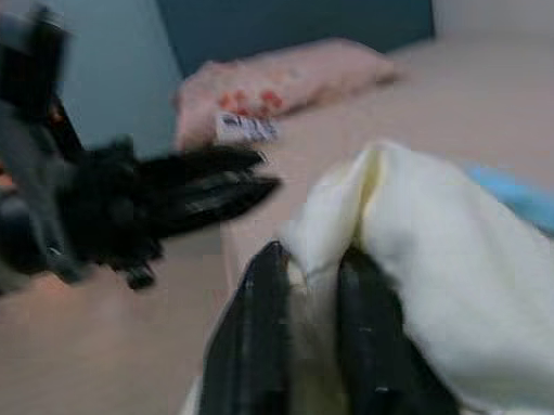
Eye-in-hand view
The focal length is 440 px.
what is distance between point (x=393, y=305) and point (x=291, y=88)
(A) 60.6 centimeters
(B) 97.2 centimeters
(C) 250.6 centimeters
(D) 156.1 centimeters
(B)
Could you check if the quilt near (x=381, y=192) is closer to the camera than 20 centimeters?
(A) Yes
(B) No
(A)
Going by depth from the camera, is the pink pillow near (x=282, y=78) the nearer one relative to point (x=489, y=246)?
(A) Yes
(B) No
(B)
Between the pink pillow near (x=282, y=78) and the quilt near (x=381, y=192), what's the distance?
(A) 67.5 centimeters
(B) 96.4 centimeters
(B)
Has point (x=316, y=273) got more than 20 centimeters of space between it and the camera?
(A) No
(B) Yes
(A)
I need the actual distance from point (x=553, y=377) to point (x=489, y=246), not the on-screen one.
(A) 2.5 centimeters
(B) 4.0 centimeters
(A)
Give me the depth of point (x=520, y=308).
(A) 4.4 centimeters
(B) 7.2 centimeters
(B)
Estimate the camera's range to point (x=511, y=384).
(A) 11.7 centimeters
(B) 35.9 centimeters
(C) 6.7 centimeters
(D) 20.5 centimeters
(C)
